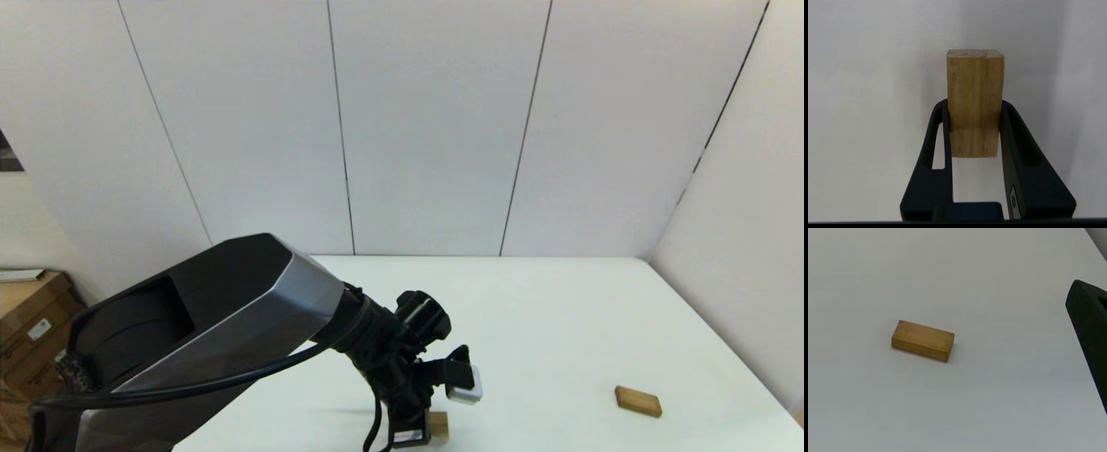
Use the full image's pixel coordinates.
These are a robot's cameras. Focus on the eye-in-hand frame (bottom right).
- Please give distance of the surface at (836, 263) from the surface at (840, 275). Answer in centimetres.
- 2.5 centimetres
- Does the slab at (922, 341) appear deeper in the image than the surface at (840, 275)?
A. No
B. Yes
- A. No
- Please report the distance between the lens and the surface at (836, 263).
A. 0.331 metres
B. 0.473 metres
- B. 0.473 metres
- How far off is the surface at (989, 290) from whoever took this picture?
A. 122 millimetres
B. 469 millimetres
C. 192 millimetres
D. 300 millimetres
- B. 469 millimetres
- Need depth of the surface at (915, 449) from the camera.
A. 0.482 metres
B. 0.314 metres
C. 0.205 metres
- B. 0.314 metres
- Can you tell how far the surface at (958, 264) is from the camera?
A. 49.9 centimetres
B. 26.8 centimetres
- A. 49.9 centimetres
